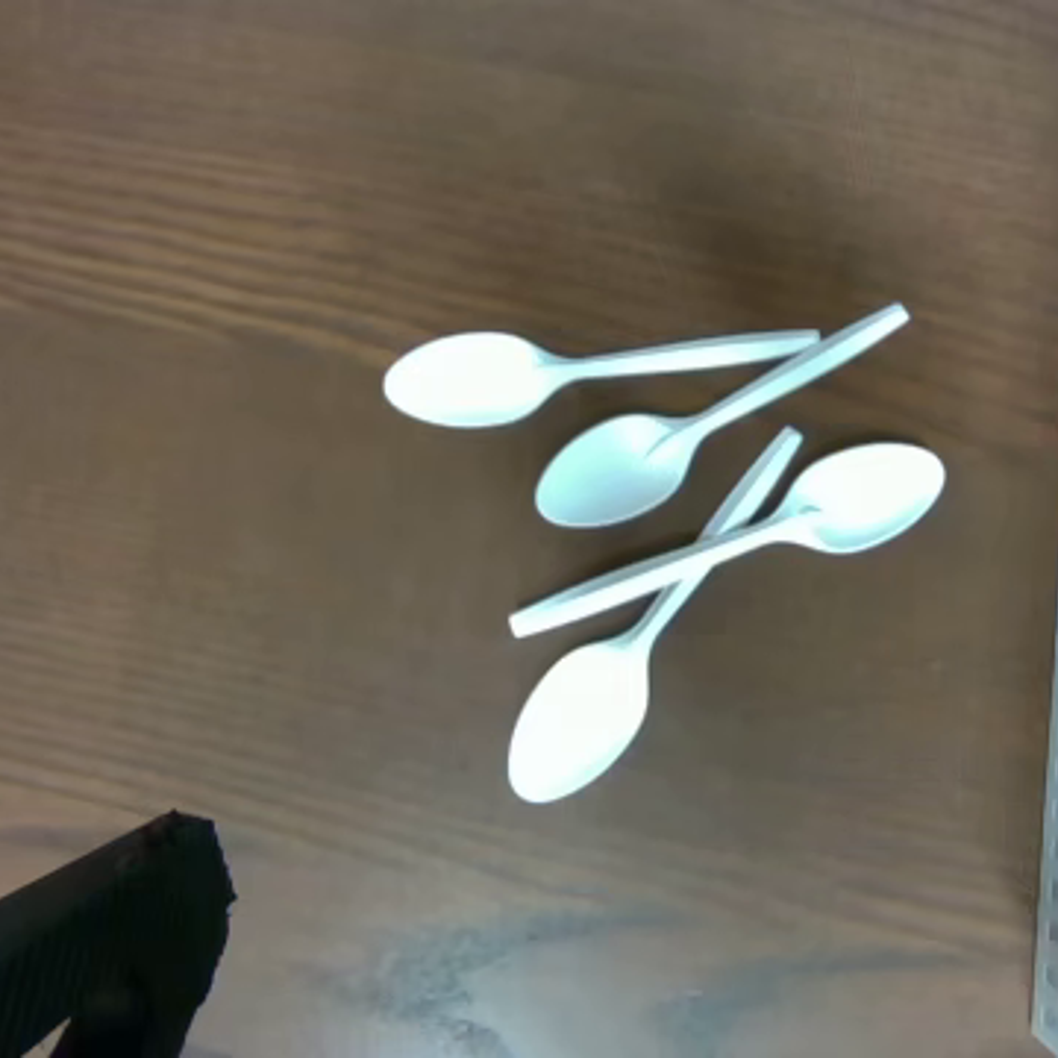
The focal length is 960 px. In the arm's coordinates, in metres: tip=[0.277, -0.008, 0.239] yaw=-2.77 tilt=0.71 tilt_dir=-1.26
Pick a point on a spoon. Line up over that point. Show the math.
Spoon: pixel (618, 468)
Going straight down, the gripper lands at: (612, 803)
Gap right in the picture: about -0.001 m
Gap up in the picture: about 0.119 m
Picture right, in the arm's axes = (cos(yaw), sin(yaw)) = (cos(-2.77), sin(-2.77)) = (-0.932, -0.363)
Picture up, in the arm's axes = (-sin(yaw), cos(yaw)) = (0.363, -0.932)
Move = gap right * picture right + gap up * picture up = -0.001 * (-0.932, -0.363) + 0.119 * (0.363, -0.932) = (0.044, -0.111) m
Goal = tip + move = (0.277, -0.008) + (0.044, -0.111) = (0.321, -0.119) m
Length of the move = sqrt(0.044^2 + (-0.111)^2) = 0.119 m
Already lined up (within 0.02 m)? 0.119 >= 0.02, so no
